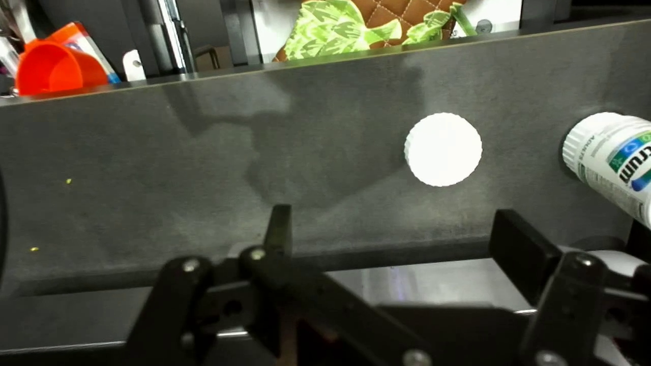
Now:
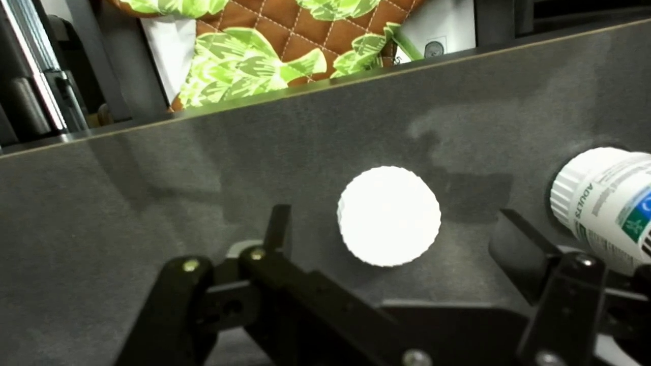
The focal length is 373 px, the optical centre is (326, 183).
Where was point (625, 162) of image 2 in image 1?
[620, 122]
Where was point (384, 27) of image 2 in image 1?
[450, 6]
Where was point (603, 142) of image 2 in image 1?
[609, 108]
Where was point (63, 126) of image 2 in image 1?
[182, 65]
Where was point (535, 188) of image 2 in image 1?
[553, 138]
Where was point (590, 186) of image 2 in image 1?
[592, 137]
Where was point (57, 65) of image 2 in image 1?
[178, 15]
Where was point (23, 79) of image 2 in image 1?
[158, 25]
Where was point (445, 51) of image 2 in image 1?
[493, 28]
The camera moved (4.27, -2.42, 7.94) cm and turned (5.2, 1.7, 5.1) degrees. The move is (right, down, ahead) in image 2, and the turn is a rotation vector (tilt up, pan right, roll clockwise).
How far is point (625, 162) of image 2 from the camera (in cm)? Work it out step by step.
Match in image 1: (620, 122)
Lens distortion: small
Without the rotation = (620, 122) rotated by (-5.2, -1.7, -5.1) degrees = (594, 133)
Disparity in x = 594 - 625 = -31 px
Pixels from centre = 594 - 326 = 268 px
Depth = (focal length * move right - pixels from centre * move ahead) / disparity = (373 * 4.27 - 268 * 7.94) / (-31) = (1592.71 - 2127.92) / (-31) = -535.21 / (-31) = 17.3 cm
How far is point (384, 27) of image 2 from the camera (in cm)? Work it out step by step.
Match in image 1: (450, 6)
Lens distortion: small
Without the rotation = (450, 6) rotated by (-5.2, -1.7, -5.1) degrees = (419, 38)
Disparity in x = 419 - 384 = 35 px
Pixels from centre = 419 - 326 = 93 px
Depth = (focal length * move right - pixels from centre * move ahead) / disparity = (373 * 4.27 - 93 * 7.94) / 35 = (1592.71 - 738.42) / 35 = 854.29 / 35 = 24.4 cm
